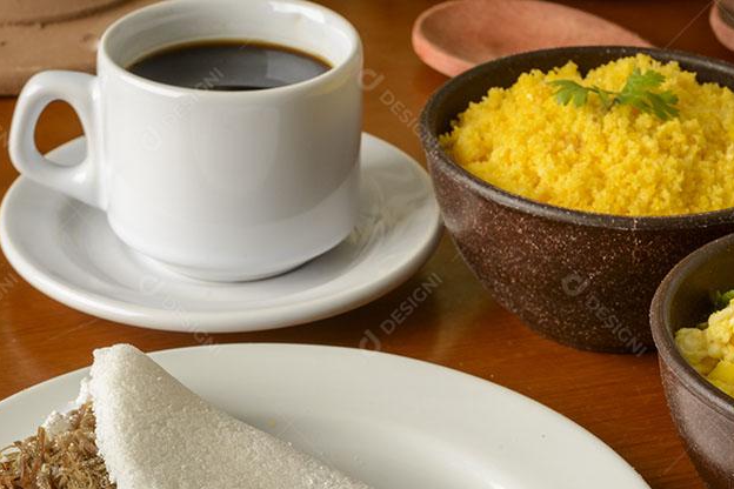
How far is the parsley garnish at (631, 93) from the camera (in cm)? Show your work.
Opposite edges: (548, 83), (678, 98)
Actual span ≈ 4.1 cm
Apparent span = √((678 − 548)² + (98 − 83)²) = 131 px
Focal length ≈ 2050 px
Distance from the camera = focal length × actual span ÷ apparent span = 2050 × 4.1 ÷ 131 = 64.2 cm
